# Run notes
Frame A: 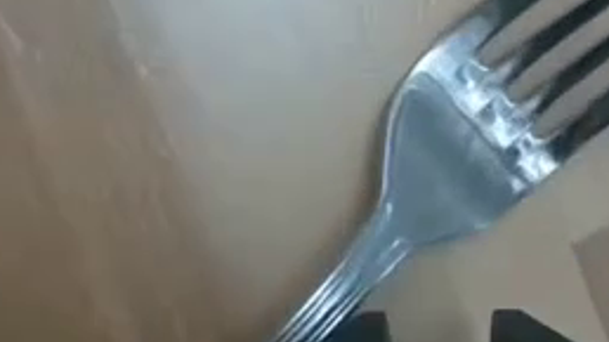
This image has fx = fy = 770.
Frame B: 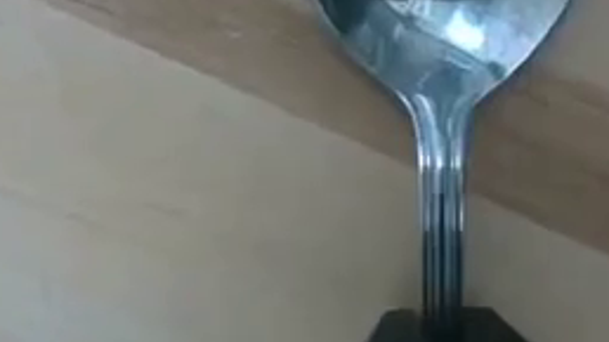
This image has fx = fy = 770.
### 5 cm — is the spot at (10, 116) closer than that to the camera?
no

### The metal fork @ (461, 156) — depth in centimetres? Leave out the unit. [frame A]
11.2

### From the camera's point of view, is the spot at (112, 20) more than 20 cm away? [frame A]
no

